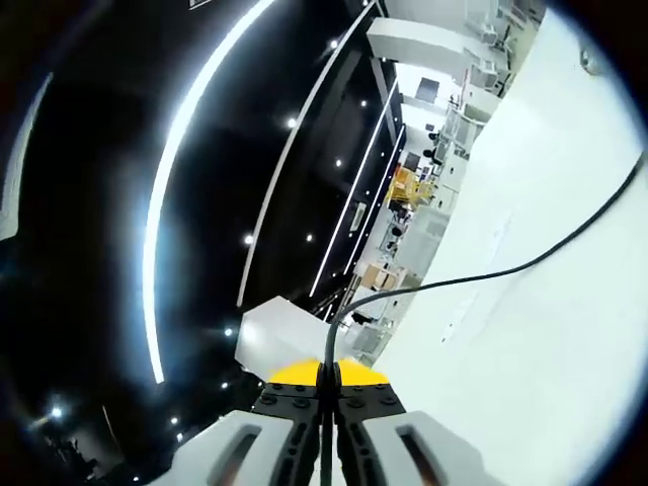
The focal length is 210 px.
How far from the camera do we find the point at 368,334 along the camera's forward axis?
240.1cm

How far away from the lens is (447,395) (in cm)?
23.3

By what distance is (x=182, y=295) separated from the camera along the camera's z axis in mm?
2283

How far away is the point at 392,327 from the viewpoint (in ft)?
7.530

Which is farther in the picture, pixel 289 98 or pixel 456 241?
pixel 289 98

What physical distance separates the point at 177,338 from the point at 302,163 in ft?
11.028

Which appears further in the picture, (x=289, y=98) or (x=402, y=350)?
(x=289, y=98)

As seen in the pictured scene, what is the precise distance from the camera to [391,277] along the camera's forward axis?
3056 mm

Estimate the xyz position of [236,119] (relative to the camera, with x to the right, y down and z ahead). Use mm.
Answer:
(-1047, -1587, 1929)

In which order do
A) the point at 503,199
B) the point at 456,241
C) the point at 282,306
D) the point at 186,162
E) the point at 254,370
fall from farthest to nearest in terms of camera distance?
the point at 282,306, the point at 254,370, the point at 186,162, the point at 456,241, the point at 503,199

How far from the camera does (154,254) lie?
53.17 inches

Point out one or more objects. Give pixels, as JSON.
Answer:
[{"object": "cable", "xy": [486, 275]}, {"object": "table", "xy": [547, 334]}]

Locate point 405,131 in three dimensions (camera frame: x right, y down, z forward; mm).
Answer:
(2117, -3419, 4771)

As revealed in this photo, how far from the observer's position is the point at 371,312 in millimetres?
2392

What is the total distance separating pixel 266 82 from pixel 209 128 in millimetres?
973

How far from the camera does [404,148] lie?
490.6cm

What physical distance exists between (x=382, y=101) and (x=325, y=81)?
286.0 centimetres

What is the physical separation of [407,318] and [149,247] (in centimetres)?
185.2
